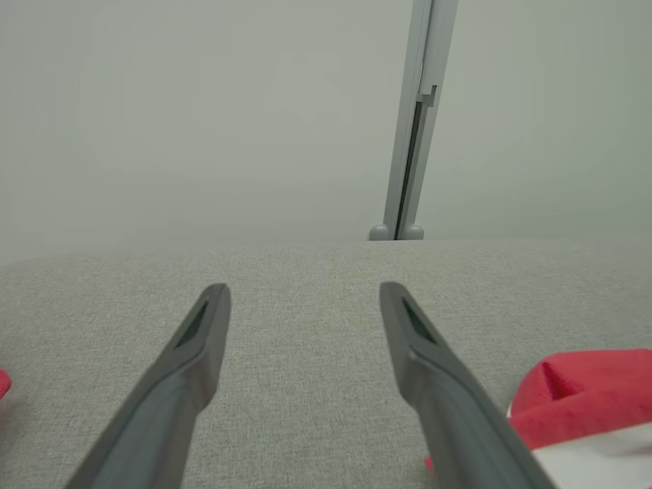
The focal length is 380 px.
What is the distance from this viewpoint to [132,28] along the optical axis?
572mm

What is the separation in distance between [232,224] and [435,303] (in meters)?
0.513

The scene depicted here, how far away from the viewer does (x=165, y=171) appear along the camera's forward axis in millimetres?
677

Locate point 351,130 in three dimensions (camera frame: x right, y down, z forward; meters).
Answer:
(0.045, -0.201, 0.685)

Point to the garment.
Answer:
(651, 388)

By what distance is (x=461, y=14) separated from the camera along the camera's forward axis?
0.618 m

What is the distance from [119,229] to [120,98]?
24.4 cm

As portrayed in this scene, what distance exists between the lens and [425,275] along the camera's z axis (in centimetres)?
36.7

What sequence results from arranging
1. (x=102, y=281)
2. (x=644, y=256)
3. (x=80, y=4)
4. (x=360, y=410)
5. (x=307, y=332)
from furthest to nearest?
1. (x=80, y=4)
2. (x=644, y=256)
3. (x=102, y=281)
4. (x=307, y=332)
5. (x=360, y=410)

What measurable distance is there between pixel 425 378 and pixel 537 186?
32.55 inches

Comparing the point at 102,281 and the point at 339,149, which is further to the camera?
the point at 339,149

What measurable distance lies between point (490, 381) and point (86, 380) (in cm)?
26.3

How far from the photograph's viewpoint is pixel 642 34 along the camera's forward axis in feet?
2.154

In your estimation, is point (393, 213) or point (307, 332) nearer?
point (307, 332)

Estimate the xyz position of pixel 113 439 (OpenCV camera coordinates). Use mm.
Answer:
(-35, 32, 59)

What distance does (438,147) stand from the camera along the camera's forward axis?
719 millimetres

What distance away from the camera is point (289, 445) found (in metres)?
0.198

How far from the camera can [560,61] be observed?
0.665 m
